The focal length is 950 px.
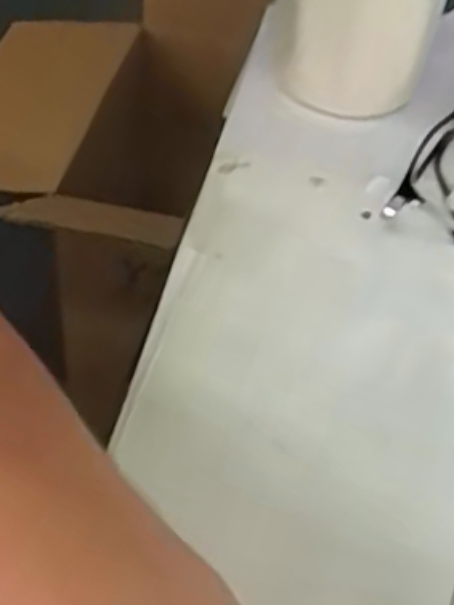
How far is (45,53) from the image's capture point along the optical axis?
989 millimetres

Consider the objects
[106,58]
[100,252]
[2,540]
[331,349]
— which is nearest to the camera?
[2,540]

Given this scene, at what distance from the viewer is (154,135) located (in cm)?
96.4

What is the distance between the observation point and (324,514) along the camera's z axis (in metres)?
0.304

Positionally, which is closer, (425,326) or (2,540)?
(2,540)

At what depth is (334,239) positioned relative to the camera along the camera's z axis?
15.36 inches

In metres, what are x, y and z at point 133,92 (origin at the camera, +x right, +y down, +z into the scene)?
(-0.095, -0.215, 0.957)

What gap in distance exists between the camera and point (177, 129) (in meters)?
0.948

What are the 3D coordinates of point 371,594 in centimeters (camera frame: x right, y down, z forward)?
(4.2, 8.5, 28.8)

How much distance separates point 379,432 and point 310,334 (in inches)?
1.87

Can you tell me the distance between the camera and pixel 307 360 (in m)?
0.347

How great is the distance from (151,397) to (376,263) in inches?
4.36

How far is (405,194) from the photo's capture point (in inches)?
14.63

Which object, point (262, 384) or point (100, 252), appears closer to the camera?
point (262, 384)

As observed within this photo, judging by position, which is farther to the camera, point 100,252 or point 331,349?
point 100,252

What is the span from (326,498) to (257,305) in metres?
0.083

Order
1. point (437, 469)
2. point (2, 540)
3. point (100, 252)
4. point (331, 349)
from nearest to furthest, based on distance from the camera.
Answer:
1. point (2, 540)
2. point (437, 469)
3. point (331, 349)
4. point (100, 252)

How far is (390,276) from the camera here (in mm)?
375

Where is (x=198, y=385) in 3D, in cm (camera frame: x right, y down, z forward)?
(-1.0, 2.8, 33.3)

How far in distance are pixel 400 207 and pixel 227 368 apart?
0.096m

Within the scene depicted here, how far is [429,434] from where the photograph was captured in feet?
1.075

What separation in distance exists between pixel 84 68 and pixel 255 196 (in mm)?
625

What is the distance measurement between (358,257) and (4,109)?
2.420ft
